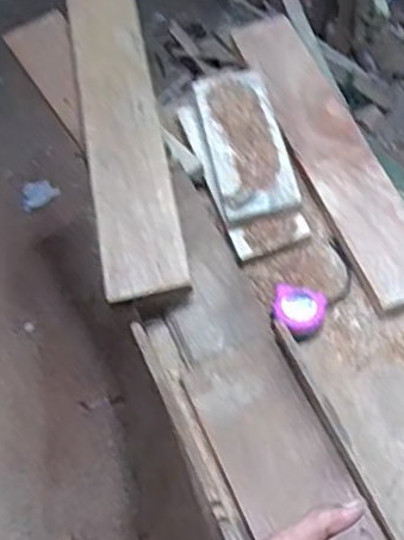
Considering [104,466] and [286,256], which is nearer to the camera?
[286,256]

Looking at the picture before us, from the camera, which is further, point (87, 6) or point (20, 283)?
point (20, 283)

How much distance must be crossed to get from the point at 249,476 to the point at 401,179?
3.225 ft

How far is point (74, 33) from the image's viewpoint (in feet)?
4.183

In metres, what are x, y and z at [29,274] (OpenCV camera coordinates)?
(-0.414, 0.019, 1.804)

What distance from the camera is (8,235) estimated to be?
189.0 centimetres

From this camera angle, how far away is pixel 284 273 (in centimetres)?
101.8

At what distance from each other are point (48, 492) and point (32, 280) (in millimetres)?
517

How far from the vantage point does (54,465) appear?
157.4 centimetres

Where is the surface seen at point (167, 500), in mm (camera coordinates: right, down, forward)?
(-74, 486, 1494)

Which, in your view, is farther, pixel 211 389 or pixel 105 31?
pixel 105 31

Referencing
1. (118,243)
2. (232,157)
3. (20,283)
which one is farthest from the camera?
(20,283)

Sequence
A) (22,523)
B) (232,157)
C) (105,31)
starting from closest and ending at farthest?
1. (232,157)
2. (105,31)
3. (22,523)

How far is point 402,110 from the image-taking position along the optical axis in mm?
1888

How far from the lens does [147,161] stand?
104.5 cm

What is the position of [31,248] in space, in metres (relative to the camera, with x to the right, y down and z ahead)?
(-0.411, -0.044, 1.826)

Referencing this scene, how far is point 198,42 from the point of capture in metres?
2.129

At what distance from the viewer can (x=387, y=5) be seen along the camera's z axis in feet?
7.430

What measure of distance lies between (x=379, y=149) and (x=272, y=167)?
0.702 m

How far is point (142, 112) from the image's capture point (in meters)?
1.104

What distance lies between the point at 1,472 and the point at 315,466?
3.287 feet

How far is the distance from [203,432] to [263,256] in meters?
0.302

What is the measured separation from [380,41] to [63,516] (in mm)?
1551
